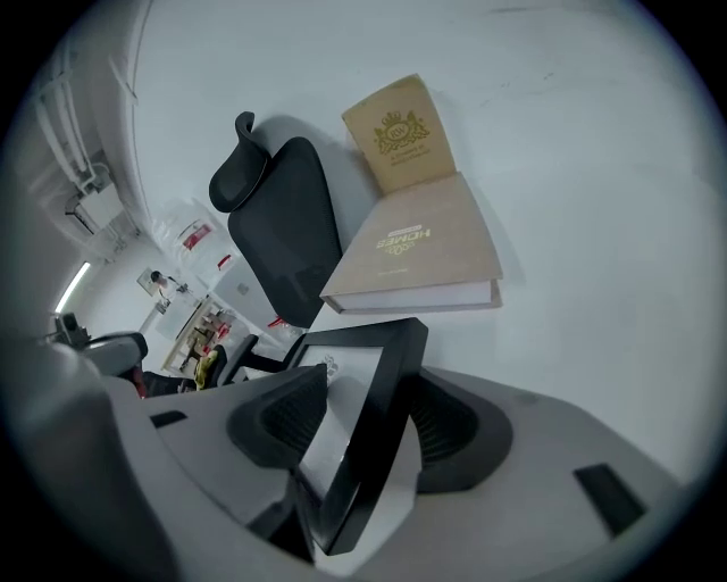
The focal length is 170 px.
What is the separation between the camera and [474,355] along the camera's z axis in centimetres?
10.7

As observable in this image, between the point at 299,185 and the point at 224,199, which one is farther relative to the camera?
the point at 224,199

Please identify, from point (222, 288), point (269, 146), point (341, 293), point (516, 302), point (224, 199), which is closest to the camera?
point (516, 302)

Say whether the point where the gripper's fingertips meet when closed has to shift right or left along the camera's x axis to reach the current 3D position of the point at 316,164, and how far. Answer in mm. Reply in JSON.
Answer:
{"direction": "left", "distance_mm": 83}

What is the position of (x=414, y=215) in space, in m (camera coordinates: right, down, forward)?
(0.065, -0.094, 0.216)

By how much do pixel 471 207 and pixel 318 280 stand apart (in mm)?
403

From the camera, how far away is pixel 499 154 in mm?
221

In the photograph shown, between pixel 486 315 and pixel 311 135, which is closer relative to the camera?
pixel 486 315

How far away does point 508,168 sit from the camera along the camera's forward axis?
9.17 inches

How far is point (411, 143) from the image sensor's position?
250 millimetres

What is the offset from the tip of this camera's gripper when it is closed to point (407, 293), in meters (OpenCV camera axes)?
(0.043, -0.046, 0.039)

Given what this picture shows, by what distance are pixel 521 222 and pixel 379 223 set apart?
0.192 metres

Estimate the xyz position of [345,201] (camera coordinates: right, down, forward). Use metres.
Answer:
(-0.054, -0.228, 0.440)

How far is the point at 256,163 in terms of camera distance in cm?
32.3

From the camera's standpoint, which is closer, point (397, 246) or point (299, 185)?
point (397, 246)

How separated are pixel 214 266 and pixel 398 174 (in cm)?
104.3

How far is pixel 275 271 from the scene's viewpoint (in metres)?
0.561

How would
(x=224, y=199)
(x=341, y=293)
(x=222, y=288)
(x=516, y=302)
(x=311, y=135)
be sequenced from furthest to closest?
1. (x=222, y=288)
2. (x=224, y=199)
3. (x=311, y=135)
4. (x=341, y=293)
5. (x=516, y=302)

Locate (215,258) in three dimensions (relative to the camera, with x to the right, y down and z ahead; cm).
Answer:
(-84.7, -15.2, 78.3)

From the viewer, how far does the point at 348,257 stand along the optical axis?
8.74 inches

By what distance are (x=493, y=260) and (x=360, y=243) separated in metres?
0.164

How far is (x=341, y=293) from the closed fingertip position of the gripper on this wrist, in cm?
8.6

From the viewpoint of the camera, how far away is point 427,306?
153mm

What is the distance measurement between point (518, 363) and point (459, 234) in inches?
4.65

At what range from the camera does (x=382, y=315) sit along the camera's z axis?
0.581 ft

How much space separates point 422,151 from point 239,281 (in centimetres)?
103.9
